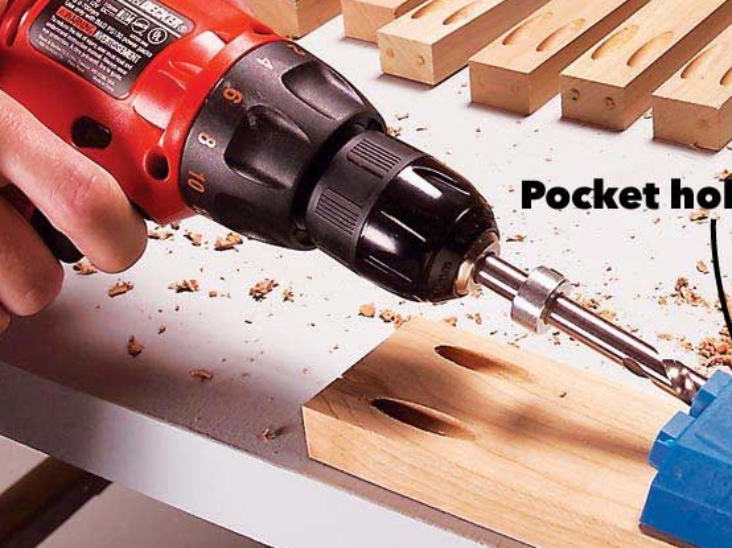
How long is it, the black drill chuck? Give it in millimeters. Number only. 116
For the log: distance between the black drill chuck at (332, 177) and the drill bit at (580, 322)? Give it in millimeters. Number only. 108
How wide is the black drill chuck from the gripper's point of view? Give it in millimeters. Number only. 61
